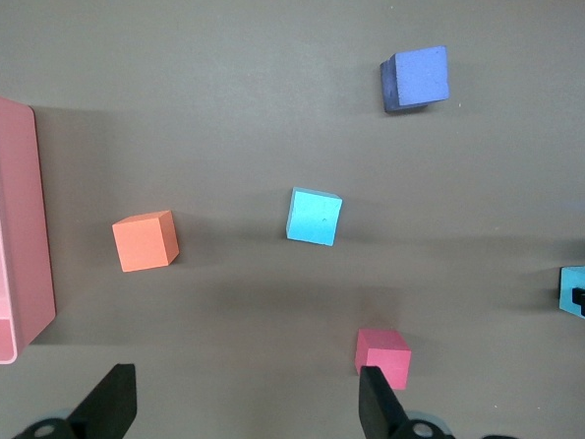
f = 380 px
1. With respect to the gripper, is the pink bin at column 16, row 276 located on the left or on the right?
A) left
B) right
A) left
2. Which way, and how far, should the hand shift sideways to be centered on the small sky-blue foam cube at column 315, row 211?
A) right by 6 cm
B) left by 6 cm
A) right by 6 cm
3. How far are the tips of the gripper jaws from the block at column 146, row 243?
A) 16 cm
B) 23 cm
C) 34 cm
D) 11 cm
C) 34 cm
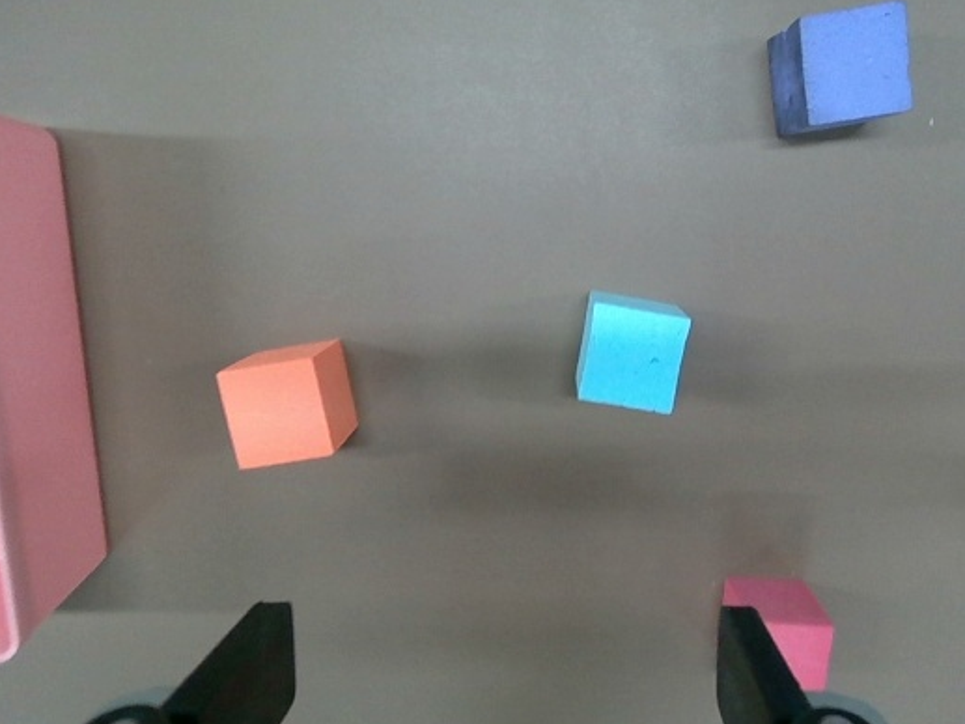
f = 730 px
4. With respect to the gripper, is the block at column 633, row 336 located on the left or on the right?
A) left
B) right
B) right
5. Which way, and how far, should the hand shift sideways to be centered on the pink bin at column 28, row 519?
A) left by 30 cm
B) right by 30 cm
A) left by 30 cm
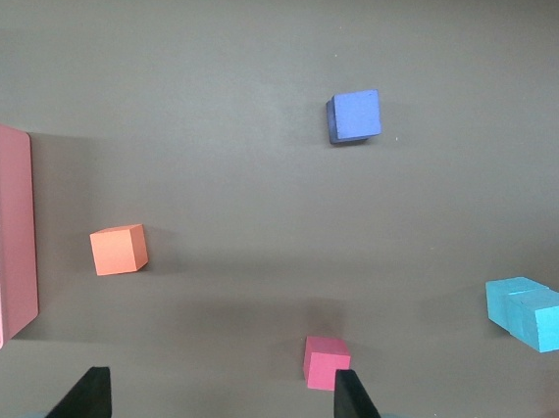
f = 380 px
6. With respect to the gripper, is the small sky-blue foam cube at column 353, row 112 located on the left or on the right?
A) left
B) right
B) right
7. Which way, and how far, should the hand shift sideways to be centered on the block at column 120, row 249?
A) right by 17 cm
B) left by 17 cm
B) left by 17 cm
